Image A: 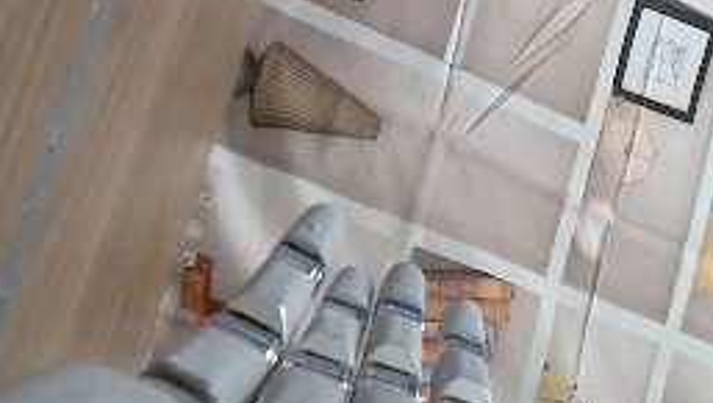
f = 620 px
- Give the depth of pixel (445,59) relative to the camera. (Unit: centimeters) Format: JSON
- {"result_cm": 62.2}
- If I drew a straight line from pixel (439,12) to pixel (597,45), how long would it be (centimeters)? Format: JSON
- {"result_cm": 16.5}
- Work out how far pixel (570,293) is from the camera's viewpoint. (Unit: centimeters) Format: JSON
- {"result_cm": 59.0}
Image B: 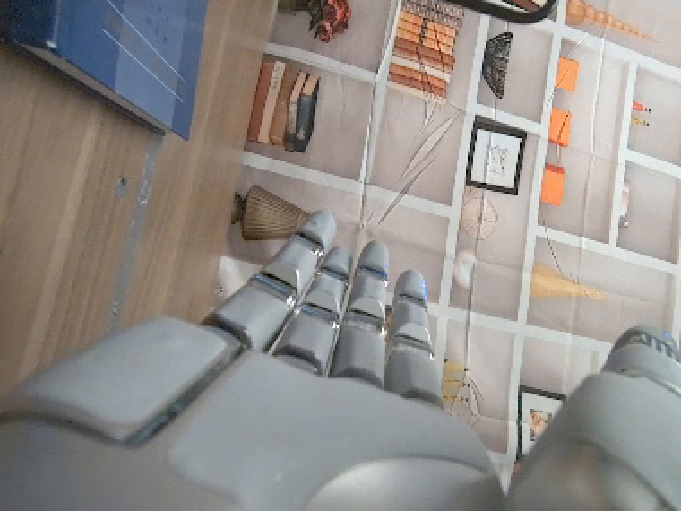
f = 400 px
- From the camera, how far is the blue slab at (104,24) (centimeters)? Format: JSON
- {"result_cm": 21.6}
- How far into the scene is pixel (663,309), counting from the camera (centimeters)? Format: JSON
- {"result_cm": 64.9}
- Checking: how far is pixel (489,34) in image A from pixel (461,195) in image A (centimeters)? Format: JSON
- {"result_cm": 15.1}
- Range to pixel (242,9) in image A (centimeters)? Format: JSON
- {"result_cm": 56.6}
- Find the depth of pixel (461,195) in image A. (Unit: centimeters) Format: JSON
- {"result_cm": 59.8}
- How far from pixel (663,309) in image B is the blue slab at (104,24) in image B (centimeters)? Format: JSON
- {"result_cm": 84.2}
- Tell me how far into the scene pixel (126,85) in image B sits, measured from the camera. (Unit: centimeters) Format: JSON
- {"result_cm": 24.3}
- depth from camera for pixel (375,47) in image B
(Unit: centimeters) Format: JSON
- {"result_cm": 66.9}
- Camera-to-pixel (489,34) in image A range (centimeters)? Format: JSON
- {"result_cm": 63.0}
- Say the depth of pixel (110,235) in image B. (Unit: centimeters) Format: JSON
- {"result_cm": 29.7}
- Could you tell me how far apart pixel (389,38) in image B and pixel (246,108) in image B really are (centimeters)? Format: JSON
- {"result_cm": 26.3}
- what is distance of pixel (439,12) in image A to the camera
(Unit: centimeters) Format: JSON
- {"result_cm": 63.0}
